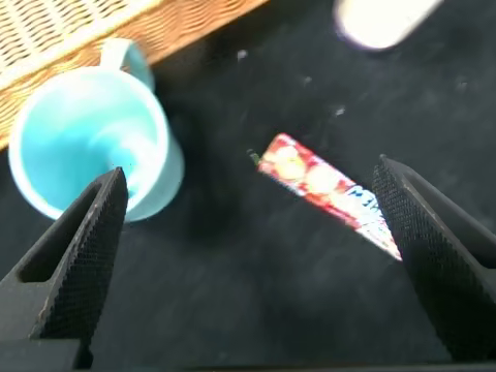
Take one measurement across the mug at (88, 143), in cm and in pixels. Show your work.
Physical span ≈ 8.2 cm
Opposite edges: (11, 173), (164, 114)
Span in the image = √((164 − 11)² + (173 − 114)²) = 164 px
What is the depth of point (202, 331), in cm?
23.9
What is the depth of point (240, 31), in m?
0.273
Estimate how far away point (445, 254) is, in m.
0.080
